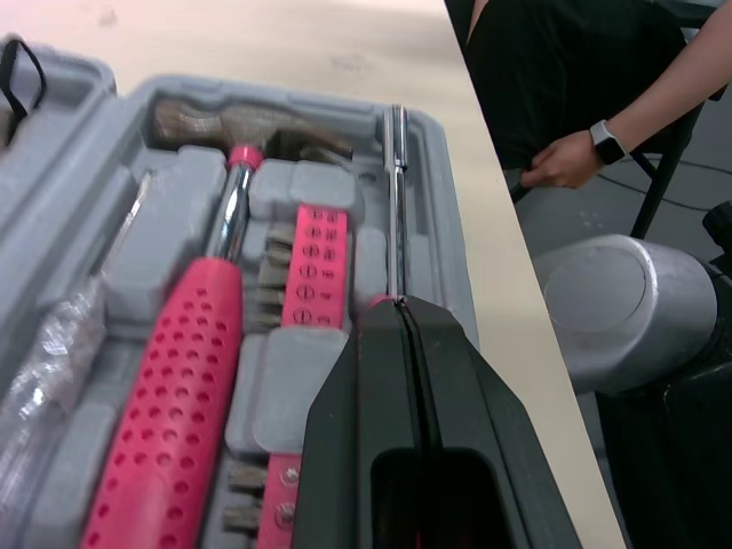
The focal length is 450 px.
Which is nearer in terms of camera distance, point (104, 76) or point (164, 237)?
point (164, 237)

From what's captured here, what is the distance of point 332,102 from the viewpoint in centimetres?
18.0

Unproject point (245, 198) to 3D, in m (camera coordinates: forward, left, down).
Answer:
(0.149, 0.039, -0.025)

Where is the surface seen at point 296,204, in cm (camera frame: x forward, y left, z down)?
(14.6, 2.2, -2.2)

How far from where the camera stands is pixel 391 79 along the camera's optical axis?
0.829 ft

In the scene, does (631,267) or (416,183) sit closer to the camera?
(416,183)

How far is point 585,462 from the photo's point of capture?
12.8 centimetres

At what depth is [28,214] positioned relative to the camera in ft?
0.41

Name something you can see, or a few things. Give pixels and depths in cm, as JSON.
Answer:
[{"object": "open tool case", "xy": [446, 229], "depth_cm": 14.2}]

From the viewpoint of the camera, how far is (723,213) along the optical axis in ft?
1.47

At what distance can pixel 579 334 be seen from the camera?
0.26m

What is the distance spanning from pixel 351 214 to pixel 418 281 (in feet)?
0.11

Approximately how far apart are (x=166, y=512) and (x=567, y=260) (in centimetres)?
26.8

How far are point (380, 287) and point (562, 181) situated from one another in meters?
0.78

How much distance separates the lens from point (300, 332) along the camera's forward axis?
0.11 m

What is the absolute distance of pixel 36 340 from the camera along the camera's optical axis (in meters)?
0.11

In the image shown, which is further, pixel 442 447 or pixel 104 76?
pixel 104 76

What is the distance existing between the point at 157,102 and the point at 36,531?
144mm
